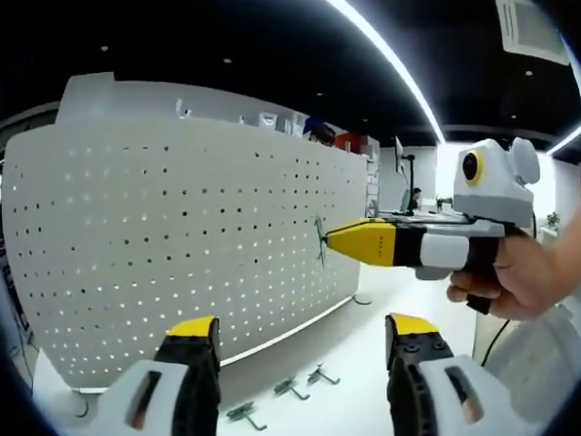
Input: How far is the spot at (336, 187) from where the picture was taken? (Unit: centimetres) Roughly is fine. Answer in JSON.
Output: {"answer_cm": 41}
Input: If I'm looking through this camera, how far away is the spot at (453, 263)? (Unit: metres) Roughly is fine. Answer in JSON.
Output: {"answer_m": 0.10}
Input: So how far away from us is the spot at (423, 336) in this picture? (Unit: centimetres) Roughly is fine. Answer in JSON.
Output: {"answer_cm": 7}
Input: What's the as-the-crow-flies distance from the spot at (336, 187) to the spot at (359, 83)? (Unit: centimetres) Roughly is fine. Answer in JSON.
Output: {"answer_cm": 308}
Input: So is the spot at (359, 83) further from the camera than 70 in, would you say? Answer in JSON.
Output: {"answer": true}
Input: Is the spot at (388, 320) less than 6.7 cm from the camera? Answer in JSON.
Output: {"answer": false}
